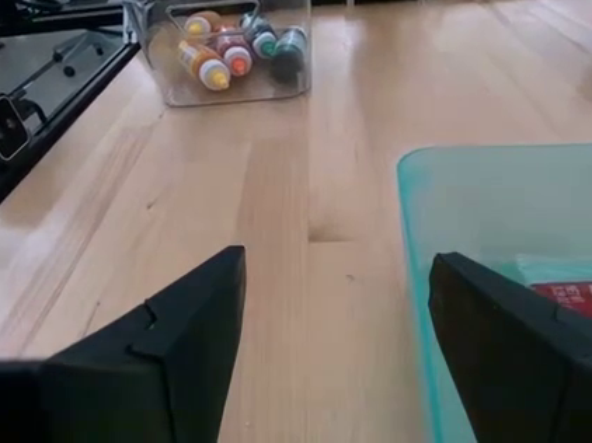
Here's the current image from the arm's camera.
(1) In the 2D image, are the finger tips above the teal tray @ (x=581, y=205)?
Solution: no
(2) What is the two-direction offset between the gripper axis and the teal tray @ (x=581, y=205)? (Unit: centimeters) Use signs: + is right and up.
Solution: 12.7, -3.0
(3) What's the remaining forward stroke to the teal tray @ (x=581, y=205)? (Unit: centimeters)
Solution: 10.8
